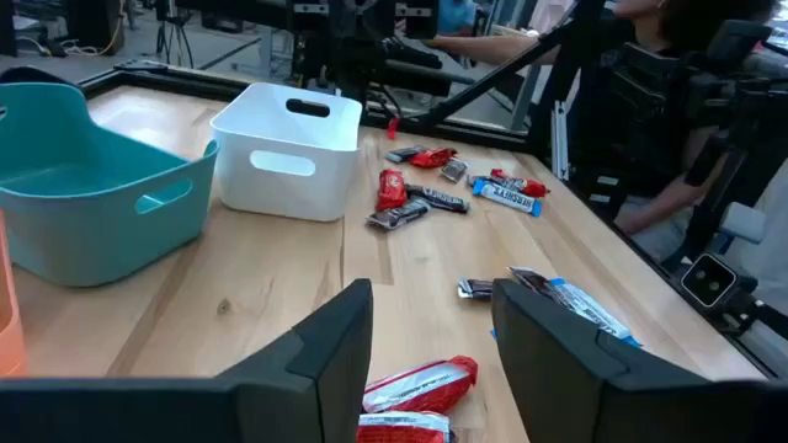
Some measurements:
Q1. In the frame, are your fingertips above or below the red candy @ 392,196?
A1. below

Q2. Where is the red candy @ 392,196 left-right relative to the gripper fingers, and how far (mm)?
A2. 17 millimeters to the left

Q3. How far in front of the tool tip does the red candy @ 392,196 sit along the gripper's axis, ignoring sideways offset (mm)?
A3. 331 millimeters

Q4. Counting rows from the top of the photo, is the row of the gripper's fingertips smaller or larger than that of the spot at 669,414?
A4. smaller

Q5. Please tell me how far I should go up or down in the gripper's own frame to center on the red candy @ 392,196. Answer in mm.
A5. 66 millimeters down

